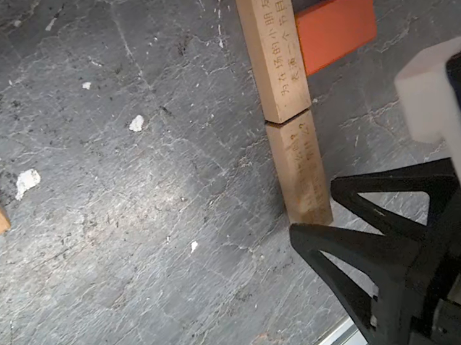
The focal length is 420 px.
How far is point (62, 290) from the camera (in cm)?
19.1
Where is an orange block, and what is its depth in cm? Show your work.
Pixel: (337, 25)
Opposite edges: (325, 1), (348, 52)
Span in pixels = sqrt((348 - 325)^2 + (52 - 1)^2) = 56 px
Physical span: about 3.1 cm
Depth = focal length * physical span / span in pixels = 420 * 3.1 / 56 = 23.2 cm
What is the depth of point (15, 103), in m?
0.163
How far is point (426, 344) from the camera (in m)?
0.180
